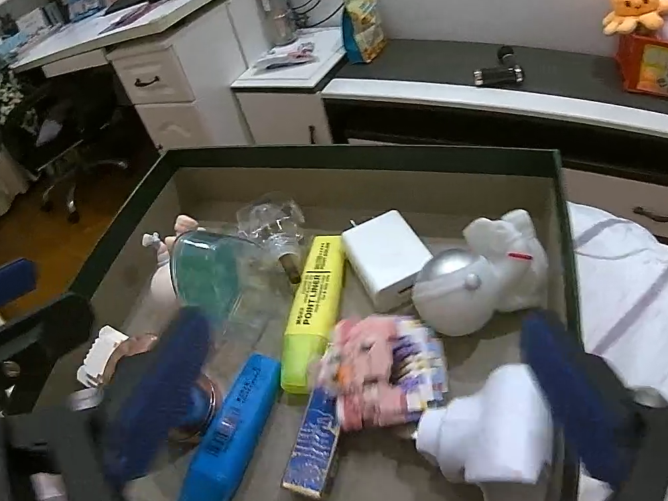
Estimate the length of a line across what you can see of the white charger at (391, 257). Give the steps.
Actual span ~ 4.1 cm
Endpoints: (357, 277), (422, 240)
Apparent span = sqrt((422 - 357)**2 + (277 - 240)**2) = 75 px
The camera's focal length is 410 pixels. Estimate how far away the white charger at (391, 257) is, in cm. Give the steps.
Distance from the camera = focal length * actual span / apparent span = 410 * 4.1 / 75 = 22.4 cm
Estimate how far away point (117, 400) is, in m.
0.065
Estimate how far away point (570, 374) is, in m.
0.075
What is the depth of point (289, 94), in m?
1.110
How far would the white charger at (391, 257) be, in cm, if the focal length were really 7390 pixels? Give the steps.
Distance from the camera = focal length * actual span / apparent span = 7390 * 4.1 / 75 = 404.0 cm
